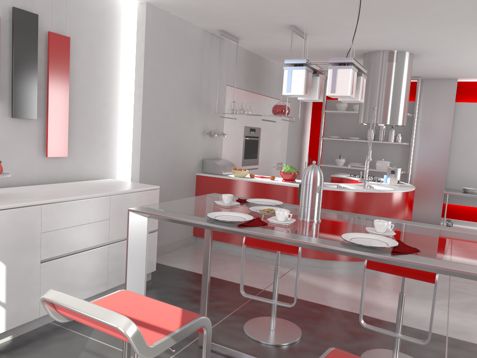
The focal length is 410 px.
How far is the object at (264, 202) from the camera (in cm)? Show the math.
Edges: (246, 200), (283, 203)
Actual span ≈ 21.3 cm
Span in the image = √((283 - 246)² + (203 - 200)²) = 37 px
Distance from the camera = focal length · actual span / span in the image = 410 · 21.3 / 37 = 236.0 cm
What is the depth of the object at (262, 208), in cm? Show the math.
Edges: (250, 207), (281, 209)
Actual span ≈ 16.0 cm
Span in the image = √((281 - 250)² + (209 - 207)²) = 31 px
Distance from the camera = focal length · actual span / span in the image = 410 · 16.0 / 31 = 211.6 cm
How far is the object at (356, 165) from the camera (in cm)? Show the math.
Edges: (348, 164), (364, 165)
Actual span ≈ 31.3 cm
Span in the image = √((364 - 348)² + (165 - 164)²) = 16 px
Distance from the camera = focal length · actual span / span in the image = 410 · 31.3 / 16 = 802.1 cm
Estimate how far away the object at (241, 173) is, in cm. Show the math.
Edges: (232, 172), (248, 172)
Actual span ≈ 19.7 cm
Span in the image = 248 - 232 = 16 px
Distance from the camera = focal length · actual span / span in the image = 410 · 19.7 / 16 = 504.8 cm
